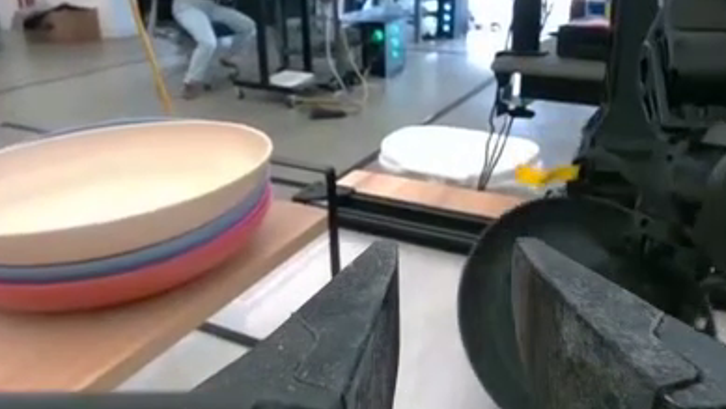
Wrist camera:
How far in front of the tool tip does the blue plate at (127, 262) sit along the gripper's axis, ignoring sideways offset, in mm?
Still 169 mm.
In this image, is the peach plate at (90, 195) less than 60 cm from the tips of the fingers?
yes
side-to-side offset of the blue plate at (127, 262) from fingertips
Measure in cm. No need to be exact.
Estimate: 15 cm to the left.
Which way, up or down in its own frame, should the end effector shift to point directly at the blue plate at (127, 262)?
In the gripper's frame, the vertical direction toward the blue plate at (127, 262) is down.
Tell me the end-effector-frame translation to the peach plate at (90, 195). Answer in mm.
Go 220 mm to the left, 100 mm down and 277 mm forward.
